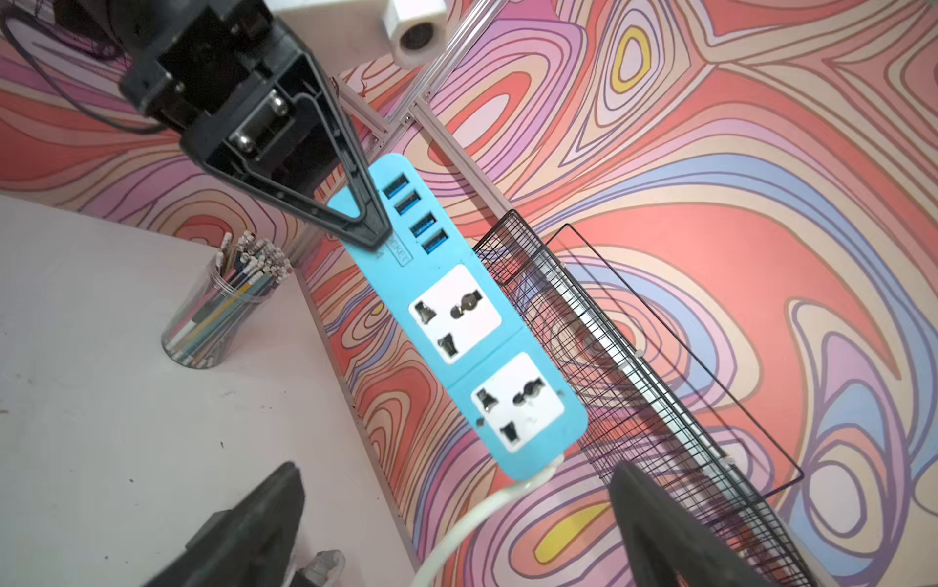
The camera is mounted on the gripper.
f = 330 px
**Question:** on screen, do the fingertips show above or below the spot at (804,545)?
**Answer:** The fingertips appear above the spot at (804,545) in the camera image.

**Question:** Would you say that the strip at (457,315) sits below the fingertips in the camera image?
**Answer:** No.

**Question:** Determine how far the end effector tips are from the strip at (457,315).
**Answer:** Looks like 79 mm.

